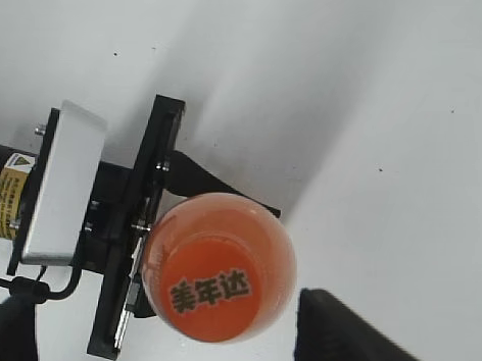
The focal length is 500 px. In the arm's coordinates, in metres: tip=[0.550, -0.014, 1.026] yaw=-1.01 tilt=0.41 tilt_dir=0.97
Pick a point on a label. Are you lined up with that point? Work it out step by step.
Label: at (14, 173)
Where the gripper would land: (175, 319)
Gap right in the picture ≈ -0.110 m
Gap up in the picture ≈ 0.047 m
Picture right, in the arm's axes = (cos(yaw), sin(yaw)) = (cos(-1.01), sin(-1.01)) = (0.532, -0.847)
Picture up, in the arm's axes = (-sin(yaw), cos(yaw)) = (0.847, 0.532)
Move = gap right * picture right + gap up * picture up = -0.110 * (0.532, -0.847) + 0.047 * (0.847, 0.532) = (-0.019, 0.118) m
New position = tip + move = (0.550, -0.014) + (-0.019, 0.118) = (0.531, 0.104) m
Length of the move = sqrt((-0.019)^2 + 0.118^2) = 0.120 m
Lined up (within 0.02 m)? 0.120 >= 0.02, so no
